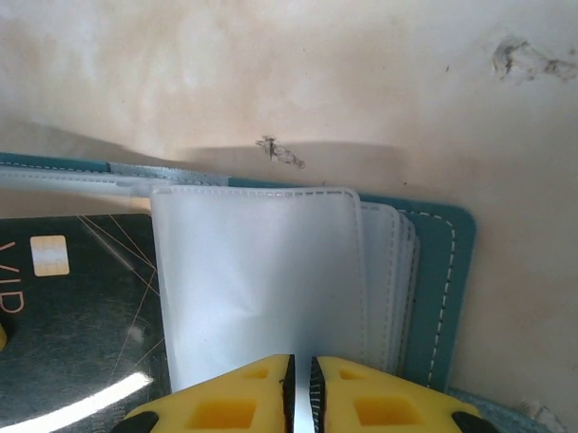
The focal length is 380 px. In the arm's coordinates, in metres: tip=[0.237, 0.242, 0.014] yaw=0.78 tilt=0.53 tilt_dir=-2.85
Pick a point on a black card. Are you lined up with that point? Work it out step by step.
Black card: at (76, 323)
Going straight down, the gripper lands at: (309, 370)
Offset right in the picture ≈ -0.060 m
Offset up in the picture ≈ 0.009 m
Picture right, in the arm's axes = (cos(yaw), sin(yaw)) = (cos(0.78), sin(0.78)) = (0.711, 0.703)
Picture up, in the arm's axes = (-sin(yaw), cos(yaw)) = (-0.703, 0.711)
Move = offset right · picture right + offset up · picture up = -0.060 · (0.711, 0.703) + 0.009 · (-0.703, 0.711) = (-0.049, -0.036) m
New position = tip + move = (0.237, 0.242) + (-0.049, -0.036) = (0.188, 0.206) m
Length of the move = √((-0.049)² + (-0.036)²) = 0.061 m
Lined up (within 0.02 m)? 0.061 ≥ 0.02, so no
